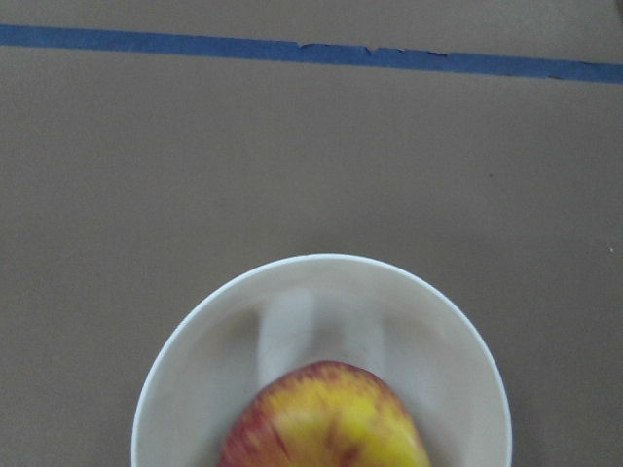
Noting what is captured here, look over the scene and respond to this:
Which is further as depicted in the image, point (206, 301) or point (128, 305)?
point (128, 305)

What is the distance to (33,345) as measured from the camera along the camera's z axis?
18.4 cm

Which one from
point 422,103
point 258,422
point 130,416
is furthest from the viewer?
point 422,103

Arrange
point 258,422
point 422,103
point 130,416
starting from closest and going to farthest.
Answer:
point 258,422 < point 130,416 < point 422,103

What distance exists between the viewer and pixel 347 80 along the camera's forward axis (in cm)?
20.2

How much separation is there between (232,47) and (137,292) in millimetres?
114

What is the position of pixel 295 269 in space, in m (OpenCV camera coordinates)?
(-0.006, 0.012, 0.156)

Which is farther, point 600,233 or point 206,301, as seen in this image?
point 600,233

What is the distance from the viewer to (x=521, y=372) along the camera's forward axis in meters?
0.192

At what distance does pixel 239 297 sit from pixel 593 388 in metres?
0.156

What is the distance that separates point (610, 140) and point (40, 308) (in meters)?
0.260

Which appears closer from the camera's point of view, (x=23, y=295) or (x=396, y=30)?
(x=23, y=295)

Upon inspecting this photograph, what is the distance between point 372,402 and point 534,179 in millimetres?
125

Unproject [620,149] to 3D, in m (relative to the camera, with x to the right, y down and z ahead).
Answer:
(0.141, -0.039, 0.205)

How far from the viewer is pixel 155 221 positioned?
0.628ft

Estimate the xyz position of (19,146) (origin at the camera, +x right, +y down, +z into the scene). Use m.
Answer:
(-0.125, -0.038, 0.192)

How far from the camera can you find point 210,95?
198mm

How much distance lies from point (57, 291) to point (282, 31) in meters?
0.148

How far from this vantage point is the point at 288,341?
17.6 centimetres

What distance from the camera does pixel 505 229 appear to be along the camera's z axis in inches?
7.81

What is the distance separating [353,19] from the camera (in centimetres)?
20.5

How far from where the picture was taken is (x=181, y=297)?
188 millimetres

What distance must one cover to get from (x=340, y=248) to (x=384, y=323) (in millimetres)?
38
